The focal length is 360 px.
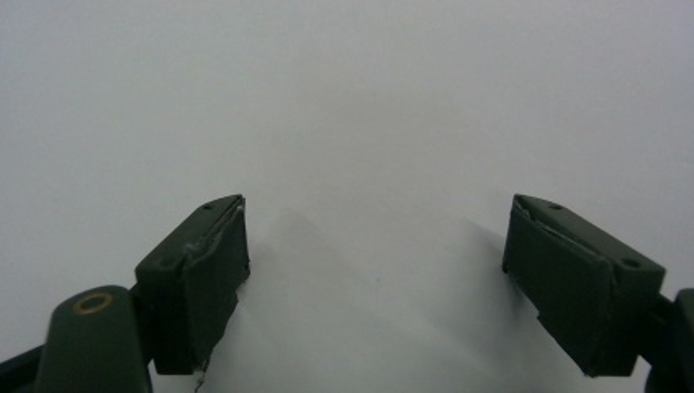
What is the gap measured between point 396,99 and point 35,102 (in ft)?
0.468

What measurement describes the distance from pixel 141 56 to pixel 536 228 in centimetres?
16.4

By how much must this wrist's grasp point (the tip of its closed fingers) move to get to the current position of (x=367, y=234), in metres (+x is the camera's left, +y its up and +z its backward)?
(0.002, -0.006, -0.001)

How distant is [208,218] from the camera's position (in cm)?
7.8

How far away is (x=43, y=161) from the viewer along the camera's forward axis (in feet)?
0.415

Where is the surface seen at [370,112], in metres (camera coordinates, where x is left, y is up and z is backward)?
(-0.009, 0.032, -0.137)

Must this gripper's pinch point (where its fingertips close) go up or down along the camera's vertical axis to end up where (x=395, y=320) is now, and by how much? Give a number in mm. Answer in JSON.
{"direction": "down", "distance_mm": 29}

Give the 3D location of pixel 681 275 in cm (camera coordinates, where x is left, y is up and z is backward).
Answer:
(-10.2, -2.4, -10.7)

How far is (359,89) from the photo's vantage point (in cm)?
14.2

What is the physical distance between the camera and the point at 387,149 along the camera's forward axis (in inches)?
5.06

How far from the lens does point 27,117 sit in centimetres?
13.6

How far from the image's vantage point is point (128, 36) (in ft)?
0.518

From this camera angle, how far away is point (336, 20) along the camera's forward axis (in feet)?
0.535

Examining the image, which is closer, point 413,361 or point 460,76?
point 413,361

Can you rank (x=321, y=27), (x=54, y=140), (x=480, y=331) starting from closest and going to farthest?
(x=480, y=331) → (x=54, y=140) → (x=321, y=27)

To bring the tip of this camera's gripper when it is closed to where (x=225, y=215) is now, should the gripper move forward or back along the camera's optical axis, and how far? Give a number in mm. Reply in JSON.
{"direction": "back", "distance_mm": 32}

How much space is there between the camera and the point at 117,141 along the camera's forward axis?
131 millimetres

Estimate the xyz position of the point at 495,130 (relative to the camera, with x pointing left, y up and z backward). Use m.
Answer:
(-0.056, 0.025, -0.133)

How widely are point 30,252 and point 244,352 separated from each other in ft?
0.250

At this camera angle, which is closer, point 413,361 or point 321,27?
point 413,361

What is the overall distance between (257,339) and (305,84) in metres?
0.096

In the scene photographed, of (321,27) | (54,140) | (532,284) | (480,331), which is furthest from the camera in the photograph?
(321,27)

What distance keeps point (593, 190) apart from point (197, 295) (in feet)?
0.415

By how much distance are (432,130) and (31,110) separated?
0.509 ft

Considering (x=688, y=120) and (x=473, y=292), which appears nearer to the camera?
(x=473, y=292)

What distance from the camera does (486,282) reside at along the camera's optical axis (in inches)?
4.19

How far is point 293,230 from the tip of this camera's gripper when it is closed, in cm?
2.6
